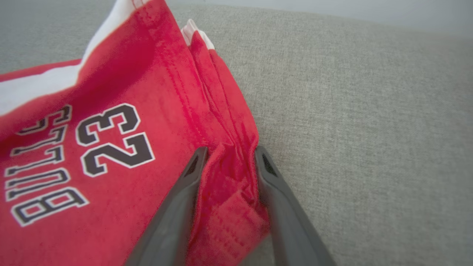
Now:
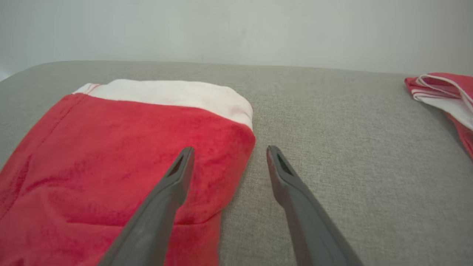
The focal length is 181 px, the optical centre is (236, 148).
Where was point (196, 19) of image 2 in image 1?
out of view
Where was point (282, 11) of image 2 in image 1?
out of view
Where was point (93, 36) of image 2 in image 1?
out of view
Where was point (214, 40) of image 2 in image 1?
out of view
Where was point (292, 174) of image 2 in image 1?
on the gripper
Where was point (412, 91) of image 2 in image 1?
out of view
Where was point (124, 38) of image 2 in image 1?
out of view
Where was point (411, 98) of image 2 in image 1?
out of view
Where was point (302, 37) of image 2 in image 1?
out of view
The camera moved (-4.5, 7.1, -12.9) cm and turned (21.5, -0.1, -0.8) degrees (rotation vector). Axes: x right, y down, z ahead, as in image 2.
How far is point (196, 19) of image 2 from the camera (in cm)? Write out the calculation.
Same point in image 1: out of view, so can't triangulate
Depth by eye ≈ 42.9 cm
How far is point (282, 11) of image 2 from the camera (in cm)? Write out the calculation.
Same point in image 1: out of view, so can't triangulate
Depth by eye ≈ 37.8 cm
